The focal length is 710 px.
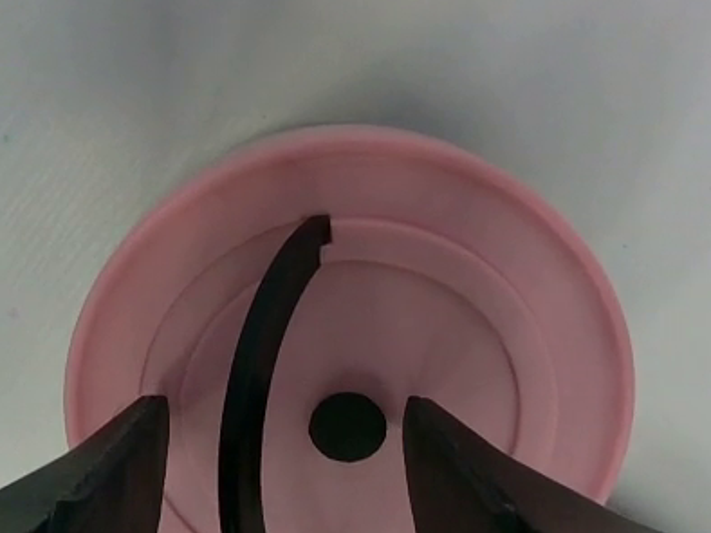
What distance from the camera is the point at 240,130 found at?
204 mm

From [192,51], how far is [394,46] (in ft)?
0.184

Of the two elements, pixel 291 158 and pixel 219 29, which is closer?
pixel 291 158

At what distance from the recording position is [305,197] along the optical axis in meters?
0.138

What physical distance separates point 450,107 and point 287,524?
0.124m

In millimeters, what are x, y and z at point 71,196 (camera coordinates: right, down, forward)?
(-83, -21, 202)

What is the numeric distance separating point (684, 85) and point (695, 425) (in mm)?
113

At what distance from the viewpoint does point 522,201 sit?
0.141 meters

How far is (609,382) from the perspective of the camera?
15.1 centimetres

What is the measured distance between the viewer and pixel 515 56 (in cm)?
20.8

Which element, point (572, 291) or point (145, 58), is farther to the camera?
point (145, 58)

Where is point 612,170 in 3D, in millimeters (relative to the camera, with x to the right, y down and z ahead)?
(76, -28, 220)

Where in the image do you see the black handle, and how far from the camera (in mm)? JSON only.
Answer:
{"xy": [249, 421], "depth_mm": 121}

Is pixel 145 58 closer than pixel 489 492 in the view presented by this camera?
No

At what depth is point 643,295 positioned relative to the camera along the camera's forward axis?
0.232 metres

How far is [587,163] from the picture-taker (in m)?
0.219

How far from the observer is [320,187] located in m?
0.137
